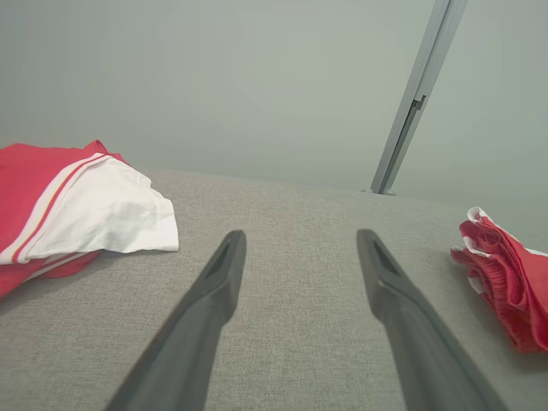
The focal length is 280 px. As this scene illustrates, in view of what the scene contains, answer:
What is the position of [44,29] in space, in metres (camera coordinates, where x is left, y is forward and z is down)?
(0.448, 0.589, -0.346)

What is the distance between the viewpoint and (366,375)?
189 millimetres

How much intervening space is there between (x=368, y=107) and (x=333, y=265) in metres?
0.51

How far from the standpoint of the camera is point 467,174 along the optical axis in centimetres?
74.3

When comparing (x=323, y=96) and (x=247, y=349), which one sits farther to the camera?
(x=323, y=96)

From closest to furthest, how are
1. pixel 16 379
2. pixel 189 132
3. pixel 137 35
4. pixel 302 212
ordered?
pixel 16 379
pixel 302 212
pixel 137 35
pixel 189 132

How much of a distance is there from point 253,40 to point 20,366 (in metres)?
0.61

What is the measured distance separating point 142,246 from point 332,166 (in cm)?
56.0

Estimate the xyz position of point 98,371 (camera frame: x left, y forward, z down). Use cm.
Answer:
(11.1, 18.2, 10.5)

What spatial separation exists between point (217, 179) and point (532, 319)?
40.3cm

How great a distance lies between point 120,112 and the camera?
2.210ft

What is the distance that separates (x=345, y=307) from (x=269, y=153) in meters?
0.54

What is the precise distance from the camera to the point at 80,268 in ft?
0.81

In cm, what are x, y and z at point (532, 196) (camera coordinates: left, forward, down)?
(-80.7, 77.0, -3.1)

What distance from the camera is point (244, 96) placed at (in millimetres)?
651

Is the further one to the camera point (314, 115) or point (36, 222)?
point (314, 115)

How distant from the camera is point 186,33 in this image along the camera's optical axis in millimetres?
590

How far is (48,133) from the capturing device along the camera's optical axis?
2.298 ft

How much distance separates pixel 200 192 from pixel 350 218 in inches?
8.02

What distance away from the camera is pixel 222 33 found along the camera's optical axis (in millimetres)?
588

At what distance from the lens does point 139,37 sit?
596 mm

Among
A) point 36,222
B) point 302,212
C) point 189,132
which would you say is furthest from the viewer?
point 189,132
